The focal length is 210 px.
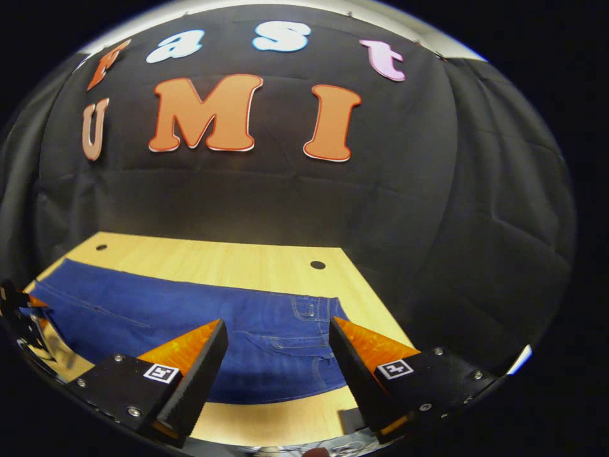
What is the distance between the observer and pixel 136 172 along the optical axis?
19.84 inches

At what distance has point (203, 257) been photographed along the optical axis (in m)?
0.620

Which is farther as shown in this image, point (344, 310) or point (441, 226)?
point (441, 226)

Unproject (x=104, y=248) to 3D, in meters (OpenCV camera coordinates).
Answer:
(-0.774, 0.085, 0.504)

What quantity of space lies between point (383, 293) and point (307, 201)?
58.7cm

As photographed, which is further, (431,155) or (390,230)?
(390,230)

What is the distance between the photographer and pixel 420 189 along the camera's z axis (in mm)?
688

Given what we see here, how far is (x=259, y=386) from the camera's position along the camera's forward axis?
215 mm

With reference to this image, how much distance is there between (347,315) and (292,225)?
1.371ft

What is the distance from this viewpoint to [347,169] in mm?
661

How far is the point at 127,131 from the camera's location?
0.414 metres

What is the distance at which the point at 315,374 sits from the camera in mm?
254

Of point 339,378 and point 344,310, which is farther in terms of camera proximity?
point 344,310

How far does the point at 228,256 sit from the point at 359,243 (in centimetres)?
53.1

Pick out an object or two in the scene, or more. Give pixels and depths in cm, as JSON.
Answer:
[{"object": "bench", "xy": [220, 257], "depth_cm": 64.3}, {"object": "jeans", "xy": [195, 317], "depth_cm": 34.9}, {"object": "wall", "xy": [258, 197], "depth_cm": 65.8}]

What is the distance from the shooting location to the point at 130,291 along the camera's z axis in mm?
352

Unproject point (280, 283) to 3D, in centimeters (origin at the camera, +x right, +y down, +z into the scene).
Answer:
(-6.5, 17.8, 56.1)

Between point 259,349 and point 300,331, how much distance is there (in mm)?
95
